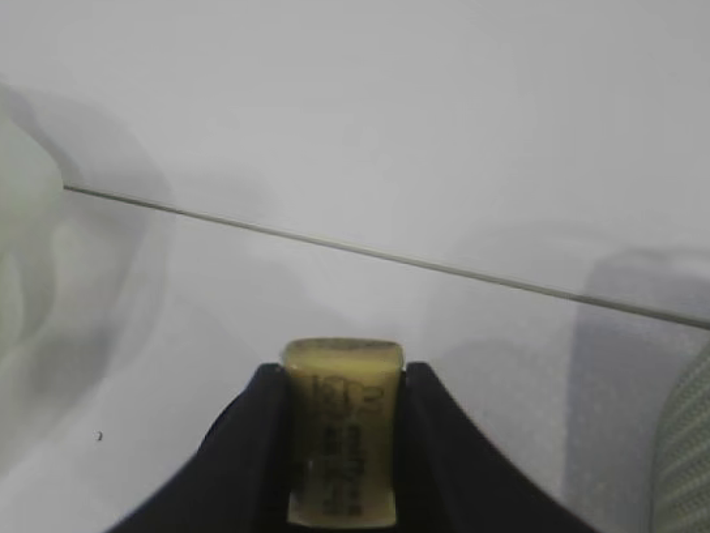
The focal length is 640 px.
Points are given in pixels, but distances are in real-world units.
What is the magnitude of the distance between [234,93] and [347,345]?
0.288m

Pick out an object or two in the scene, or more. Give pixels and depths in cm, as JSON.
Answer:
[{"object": "pale yellow eraser", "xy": [342, 436], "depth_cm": 11.4}]

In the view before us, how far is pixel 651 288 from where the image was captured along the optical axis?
1.084 ft

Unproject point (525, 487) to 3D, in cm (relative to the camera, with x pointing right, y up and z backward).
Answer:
(2.1, -2.7, -7.9)

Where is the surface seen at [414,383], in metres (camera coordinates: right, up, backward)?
(0.010, -0.019, -0.106)

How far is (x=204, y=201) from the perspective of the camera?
0.333 meters

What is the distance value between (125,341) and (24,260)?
0.224 feet

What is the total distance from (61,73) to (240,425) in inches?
13.45

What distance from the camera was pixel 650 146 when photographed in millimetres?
378

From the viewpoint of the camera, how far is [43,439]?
26.7 centimetres

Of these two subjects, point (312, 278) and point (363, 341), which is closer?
point (363, 341)

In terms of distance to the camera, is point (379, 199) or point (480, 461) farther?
point (379, 199)

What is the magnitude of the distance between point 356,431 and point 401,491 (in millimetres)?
12

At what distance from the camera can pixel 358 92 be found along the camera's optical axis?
15.00 inches

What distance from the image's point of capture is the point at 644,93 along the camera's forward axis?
0.399 metres

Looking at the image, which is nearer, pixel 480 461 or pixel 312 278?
pixel 480 461

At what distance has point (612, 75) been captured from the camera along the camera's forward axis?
0.406 meters

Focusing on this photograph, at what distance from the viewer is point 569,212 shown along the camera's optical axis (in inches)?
13.78
